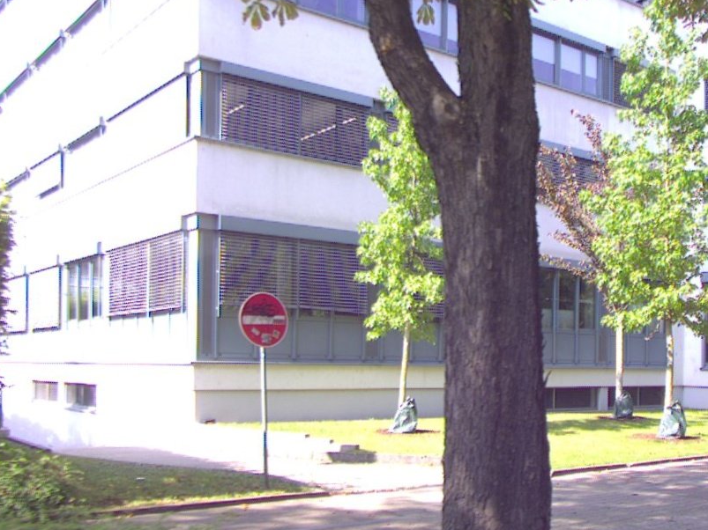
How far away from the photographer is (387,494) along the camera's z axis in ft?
31.2

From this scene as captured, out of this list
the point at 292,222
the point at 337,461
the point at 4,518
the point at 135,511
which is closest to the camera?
the point at 4,518

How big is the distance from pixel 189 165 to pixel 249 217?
1.50 meters

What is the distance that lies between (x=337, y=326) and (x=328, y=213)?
2372mm

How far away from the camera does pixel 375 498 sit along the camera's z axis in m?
9.16

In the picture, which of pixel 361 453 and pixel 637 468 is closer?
pixel 637 468

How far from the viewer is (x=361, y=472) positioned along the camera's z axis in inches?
468

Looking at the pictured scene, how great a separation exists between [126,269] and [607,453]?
1254cm

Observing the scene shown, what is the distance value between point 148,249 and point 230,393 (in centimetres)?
379

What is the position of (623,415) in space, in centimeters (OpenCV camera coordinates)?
(621, 332, 1945)

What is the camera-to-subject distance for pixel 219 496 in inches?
349

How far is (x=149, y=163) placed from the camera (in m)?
19.7

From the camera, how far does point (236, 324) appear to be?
9663 mm

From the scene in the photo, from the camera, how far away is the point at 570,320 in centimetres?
2372

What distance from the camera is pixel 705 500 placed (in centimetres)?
912

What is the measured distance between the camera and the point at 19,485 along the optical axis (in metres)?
7.94

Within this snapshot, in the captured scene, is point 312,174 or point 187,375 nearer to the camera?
point 187,375

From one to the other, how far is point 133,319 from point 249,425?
5099 millimetres

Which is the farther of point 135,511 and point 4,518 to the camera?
point 135,511

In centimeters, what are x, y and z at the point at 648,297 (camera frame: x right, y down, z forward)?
(546, 56, 1580)

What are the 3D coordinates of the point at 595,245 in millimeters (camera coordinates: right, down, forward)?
(4488, -353, 15971)

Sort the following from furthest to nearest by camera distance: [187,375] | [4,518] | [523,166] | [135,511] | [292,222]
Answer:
[292,222], [187,375], [135,511], [4,518], [523,166]

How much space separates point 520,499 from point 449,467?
409cm
